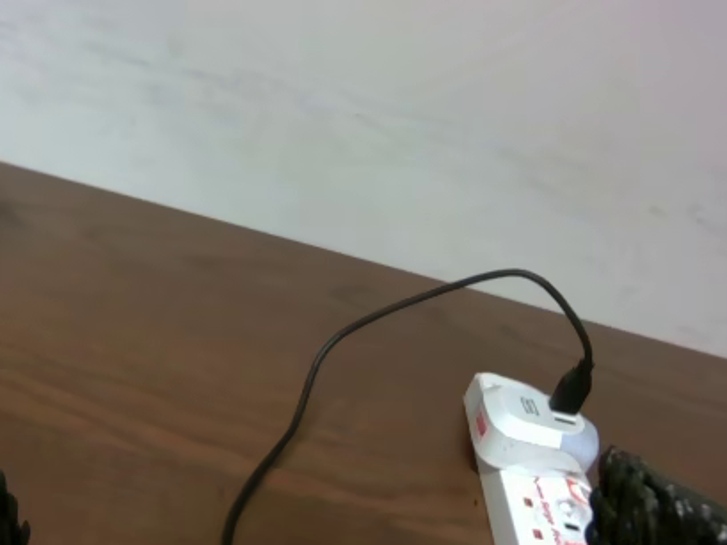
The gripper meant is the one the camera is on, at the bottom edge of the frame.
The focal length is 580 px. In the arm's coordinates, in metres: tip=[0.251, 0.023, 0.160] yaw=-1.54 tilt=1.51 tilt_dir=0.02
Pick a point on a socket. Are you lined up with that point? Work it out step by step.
Socket: pixel (539, 531)
Where the gripper would land if lowered straight down: below the picture
Gap right in the picture ≈ 0.157 m
Gap up in the picture ≈ 0.142 m
Picture right, in the arm's axes = (cos(yaw), sin(yaw)) = (cos(-1.54), sin(-1.54)) = (0.031, -1.000)
Picture up, in the arm's axes = (-sin(yaw), cos(yaw)) = (1.000, 0.031)
Move = gap right × picture right + gap up × picture up = 0.157 × (0.031, -1.000) + 0.142 × (1.000, 0.031) = (0.147, -0.153) m
New position = tip + move = (0.251, 0.023) + (0.147, -0.153) = (0.398, -0.130) m
Distance to move = √(0.147² + (-0.153)²) = 0.212 m
Lined up (within 0.02 m)? 0.212 ≥ 0.02, so no
